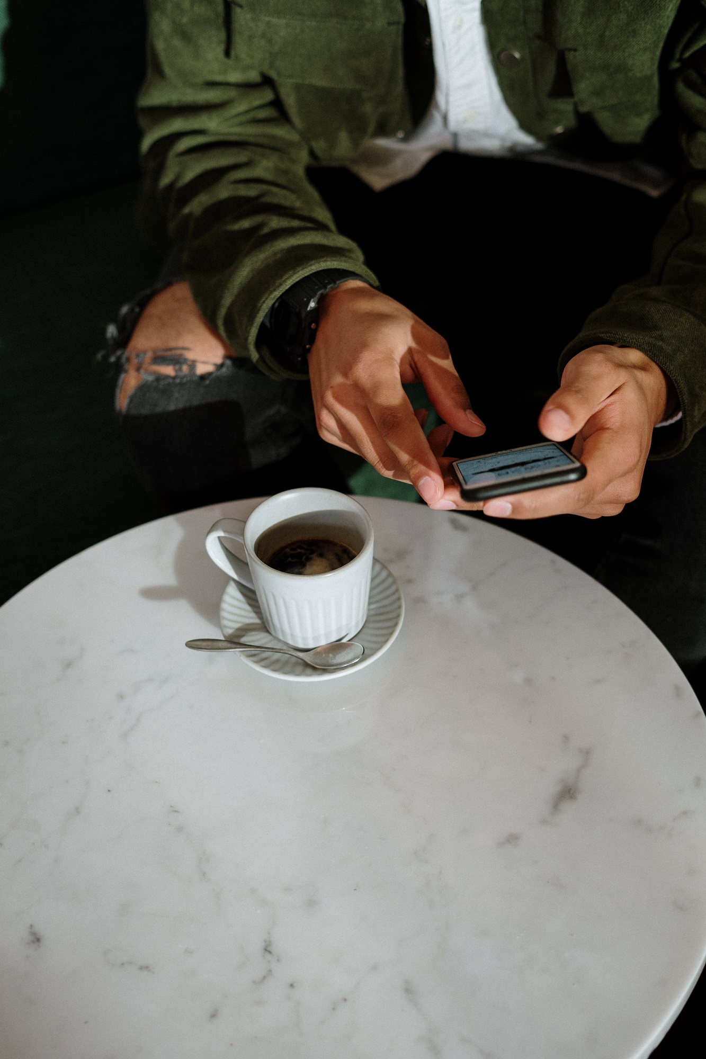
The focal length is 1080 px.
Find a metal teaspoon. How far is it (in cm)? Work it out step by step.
Location: (311, 656)
Opposite edges: (186, 644), (362, 656)
Size in the image = sqrt((362 - 186)^2 + (656 - 644)^2) = 176 px
True size ≈ 13.5 cm
Distance from the camera = focal length * true size / size in the image = 1080 * 13.5 / 176 = 82.8 cm
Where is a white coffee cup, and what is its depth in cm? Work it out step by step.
Location: (299, 592)
Opposite edges: (257, 507), (356, 630)
Size in the image = sqrt((356 - 257)^2 + (630 - 507)^2) = 158 px
True size ≈ 11.9 cm
Distance from the camera = focal length * true size / size in the image = 1080 * 11.9 / 158 = 81.3 cm
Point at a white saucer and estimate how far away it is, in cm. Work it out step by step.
Location: (293, 667)
Opposite edges: (225, 635), (403, 616)
Size in the image = sqrt((403 - 225)^2 + (635 - 616)^2) = 179 px
True size ≈ 14.3 cm
Distance from the camera = focal length * true size / size in the image = 1080 * 14.3 / 179 = 86.3 cm
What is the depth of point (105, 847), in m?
0.743
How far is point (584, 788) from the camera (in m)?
0.766
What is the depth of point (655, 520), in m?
1.061
